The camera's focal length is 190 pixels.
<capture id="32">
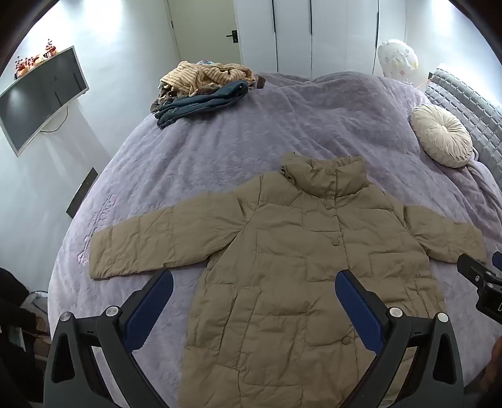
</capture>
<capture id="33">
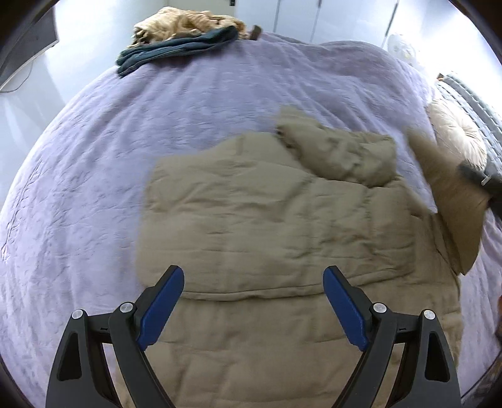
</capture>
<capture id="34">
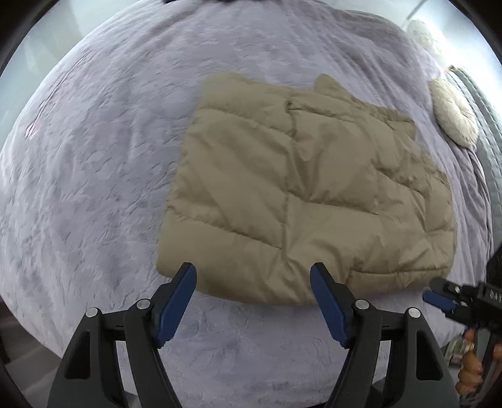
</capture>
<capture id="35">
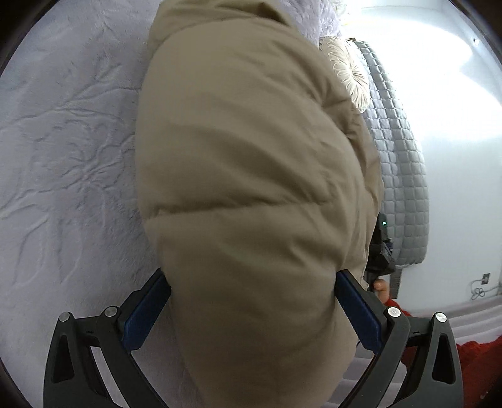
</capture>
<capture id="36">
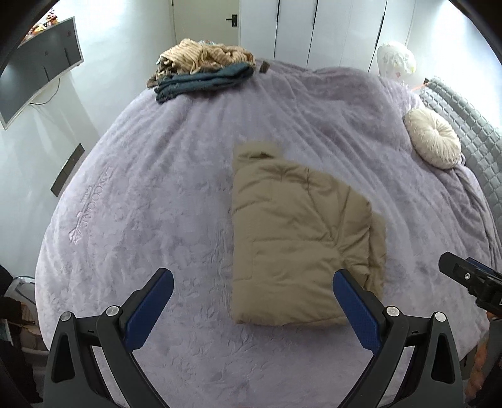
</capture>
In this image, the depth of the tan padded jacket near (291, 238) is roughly 293 millimetres.
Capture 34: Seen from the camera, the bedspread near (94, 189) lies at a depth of 192 millimetres.
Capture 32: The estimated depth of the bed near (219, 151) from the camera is 612 millimetres.
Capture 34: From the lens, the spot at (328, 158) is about 189 millimetres away.
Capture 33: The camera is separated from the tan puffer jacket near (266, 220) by 216 millimetres.
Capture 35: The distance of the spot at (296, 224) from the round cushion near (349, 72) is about 783 millimetres.
